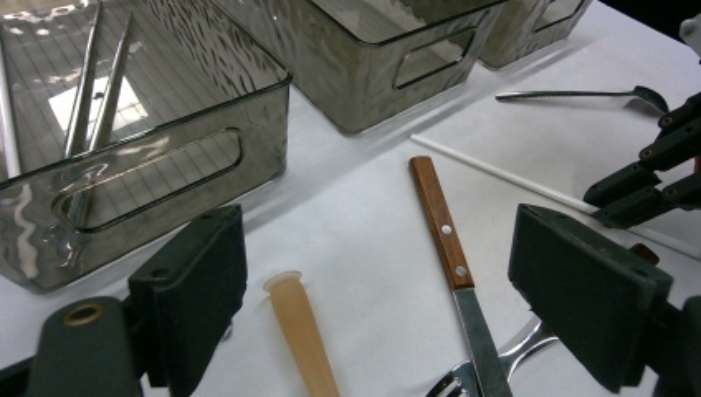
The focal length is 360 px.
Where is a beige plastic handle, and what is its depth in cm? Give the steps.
Position in the image: (283, 285)
Edges: (287, 342), (318, 331)
Apparent size = √((318 − 287)² + (342 − 331)²) = 33 px
True size ≈ 1.6 cm
Depth = focal length × true size / apparent size = 360 × 1.6 / 33 = 17.5 cm
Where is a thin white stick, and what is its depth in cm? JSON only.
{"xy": [505, 176], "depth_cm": 26.8}
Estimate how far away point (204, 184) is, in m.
0.192
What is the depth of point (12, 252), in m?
0.146
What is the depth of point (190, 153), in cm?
23.7
